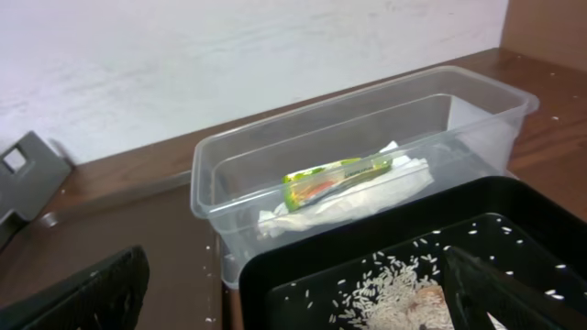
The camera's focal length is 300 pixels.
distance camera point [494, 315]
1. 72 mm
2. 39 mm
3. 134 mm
1.
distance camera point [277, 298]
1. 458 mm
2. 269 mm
2.
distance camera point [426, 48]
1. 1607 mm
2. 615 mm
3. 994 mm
2.
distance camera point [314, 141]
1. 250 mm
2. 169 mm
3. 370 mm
3.
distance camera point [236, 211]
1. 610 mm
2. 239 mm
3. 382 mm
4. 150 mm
2.
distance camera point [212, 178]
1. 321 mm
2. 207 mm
1.
